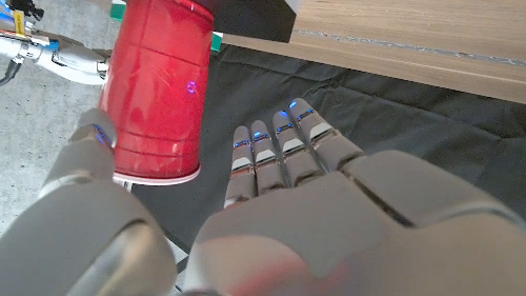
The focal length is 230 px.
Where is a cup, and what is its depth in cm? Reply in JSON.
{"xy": [157, 87], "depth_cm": 15.9}
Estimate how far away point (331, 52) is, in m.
0.527
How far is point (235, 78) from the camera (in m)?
0.857
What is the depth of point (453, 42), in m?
0.305
